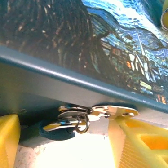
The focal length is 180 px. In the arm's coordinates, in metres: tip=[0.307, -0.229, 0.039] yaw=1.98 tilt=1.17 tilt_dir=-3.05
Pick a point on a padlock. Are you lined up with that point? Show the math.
Padlock: pixel (68, 120)
Where the gripper would land if lowered straight down: (63, 124)
Error right in the picture ≈ -0.005 m (measured in the arm's xy plane; from this camera angle, the point appears right of the landing spot)
Error up in the picture ≈ -0.002 m
Picture right, in the arm's axes = (cos(yaw), sin(yaw)) = (cos(1.98), sin(1.98)) = (-0.398, 0.917)
Picture up, in the arm's axes = (-sin(yaw), cos(yaw)) = (-0.917, -0.398)
Move = error right × picture right + error up × picture up = -0.005 × (-0.398, 0.917) + (-0.002) × (-0.917, -0.398) = (0.004, -0.004) m
Target = tip + move = (0.307, -0.229) + (0.004, -0.004) = (0.311, -0.233) m
Distance to move = √(0.004² + (-0.004)²) = 0.006 m
Lined up (within 0.02 m)? 0.006 < 0.02, so yes
